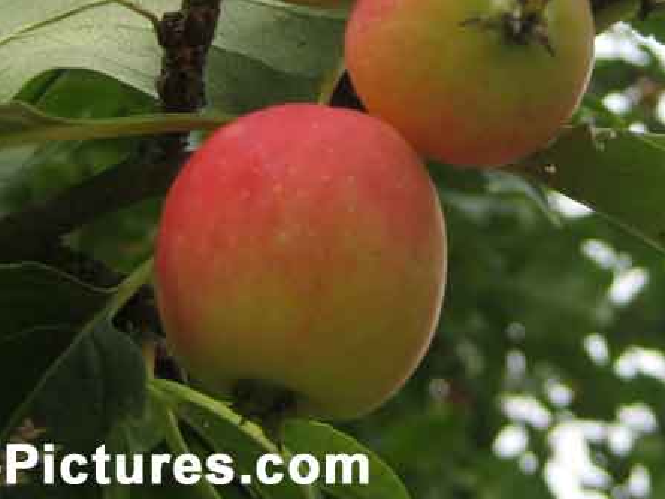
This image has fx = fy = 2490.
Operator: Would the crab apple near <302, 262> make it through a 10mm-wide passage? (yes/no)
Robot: no
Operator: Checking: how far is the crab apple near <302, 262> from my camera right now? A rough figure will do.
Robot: 261mm
